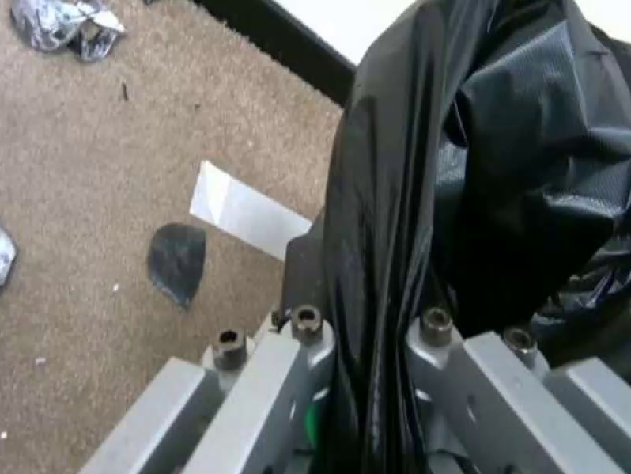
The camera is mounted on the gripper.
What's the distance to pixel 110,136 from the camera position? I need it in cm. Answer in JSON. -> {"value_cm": 36.7}
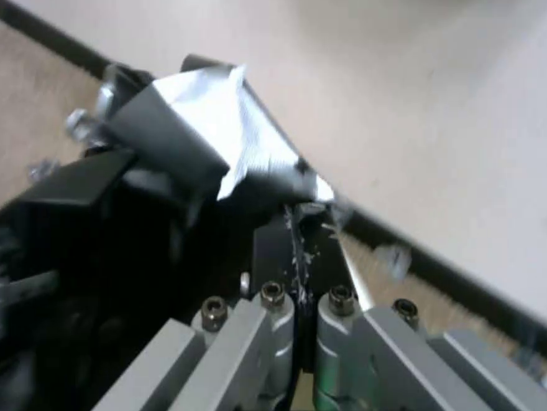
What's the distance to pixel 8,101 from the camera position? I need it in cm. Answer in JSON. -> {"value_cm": 60.5}
